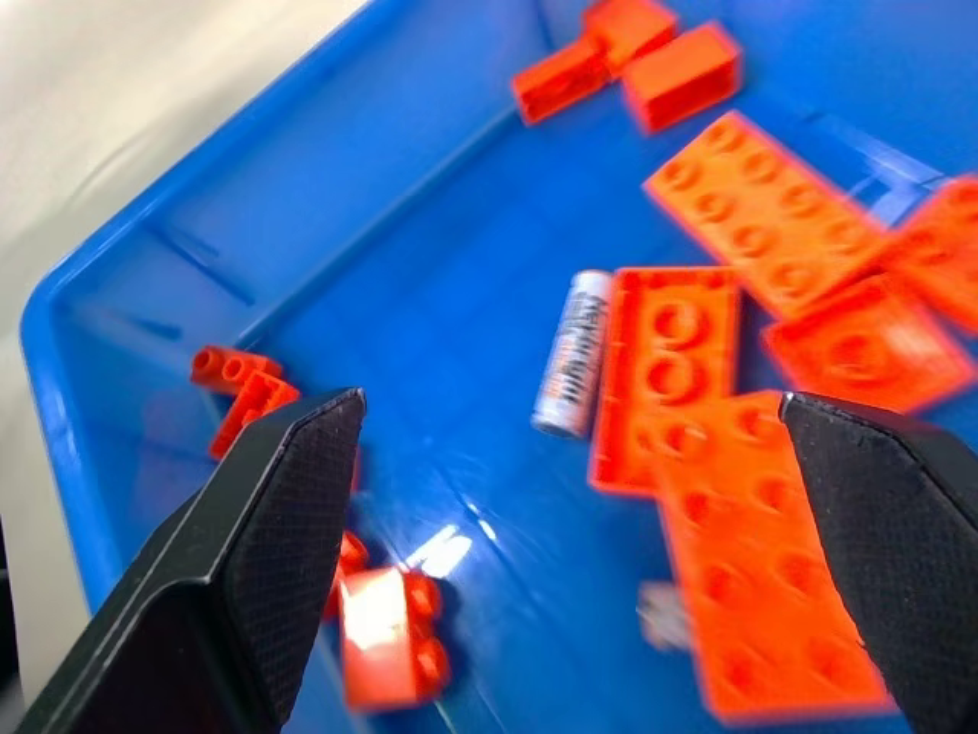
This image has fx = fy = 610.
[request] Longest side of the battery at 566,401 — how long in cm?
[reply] Approximately 4.9cm
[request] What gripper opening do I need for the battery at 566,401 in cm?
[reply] Approximately 1.4cm
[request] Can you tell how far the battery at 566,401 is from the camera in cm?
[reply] Approximately 16.5cm
